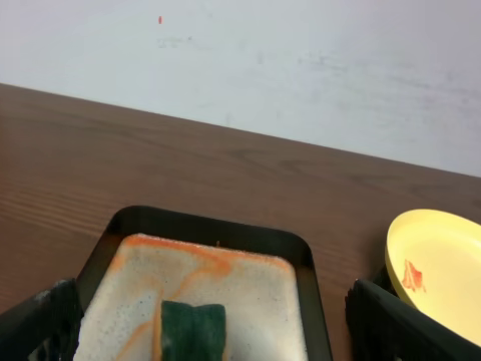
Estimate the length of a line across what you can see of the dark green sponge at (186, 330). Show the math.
Real size ≈ 4.6 cm
Opposite edges: (161, 330), (225, 330)
Size in the image = 225 - 161 = 64 px
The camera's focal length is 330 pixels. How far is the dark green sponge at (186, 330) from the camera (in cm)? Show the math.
Distance = focal length × real size / size in the image = 330 × 4.6 / 64 = 23.7 cm
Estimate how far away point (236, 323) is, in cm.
27.0
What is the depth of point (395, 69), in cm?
50.8
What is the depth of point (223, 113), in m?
0.588
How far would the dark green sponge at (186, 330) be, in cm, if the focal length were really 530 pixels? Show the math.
Distance = focal length × real size / size in the image = 530 × 4.6 / 64 = 38.1 cm
